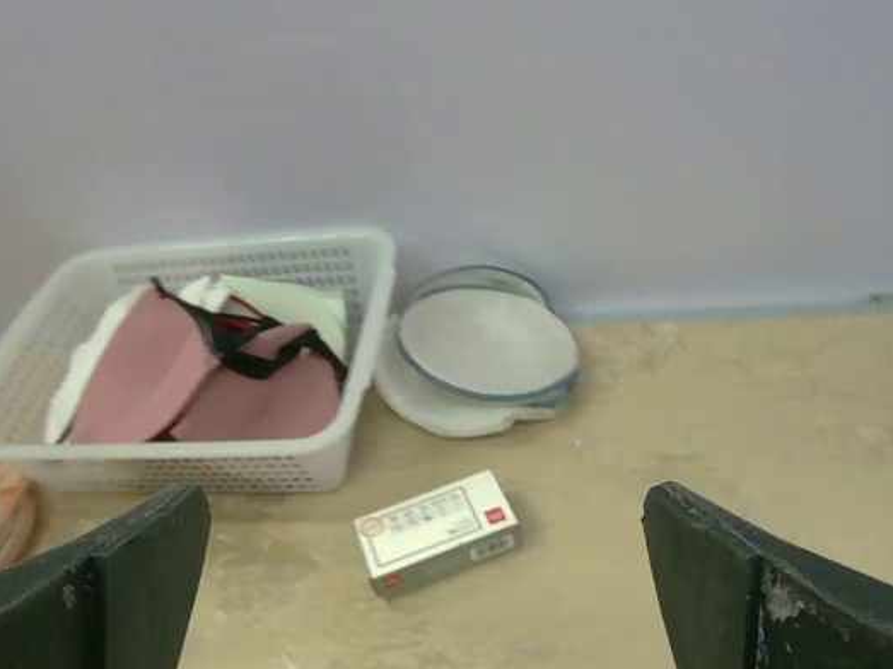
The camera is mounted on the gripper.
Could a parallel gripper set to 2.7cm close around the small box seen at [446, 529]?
no
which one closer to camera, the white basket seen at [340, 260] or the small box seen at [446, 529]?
the small box
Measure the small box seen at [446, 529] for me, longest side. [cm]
11cm
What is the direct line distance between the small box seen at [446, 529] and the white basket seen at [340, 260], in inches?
12in
